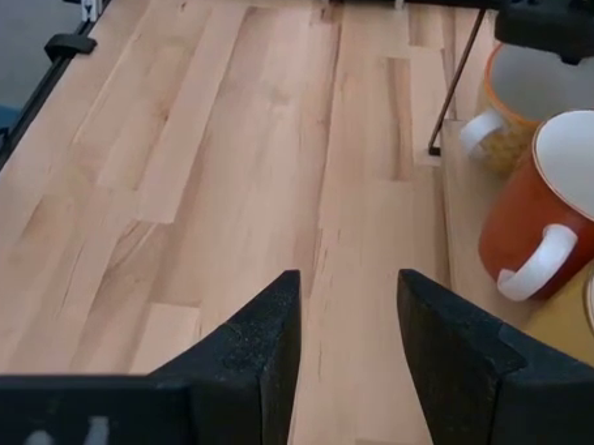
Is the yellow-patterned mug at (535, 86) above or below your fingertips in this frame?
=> In the frame, the yellow-patterned mug at (535, 86) is above the fingertips.
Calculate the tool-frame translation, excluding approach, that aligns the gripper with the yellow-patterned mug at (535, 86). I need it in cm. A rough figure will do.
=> It's 17 cm right and 3 cm up in the gripper's frame.
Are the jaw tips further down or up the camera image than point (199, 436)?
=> The jaw tips are further up in the camera image.
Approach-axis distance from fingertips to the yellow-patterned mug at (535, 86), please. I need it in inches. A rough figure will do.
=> 10 in.
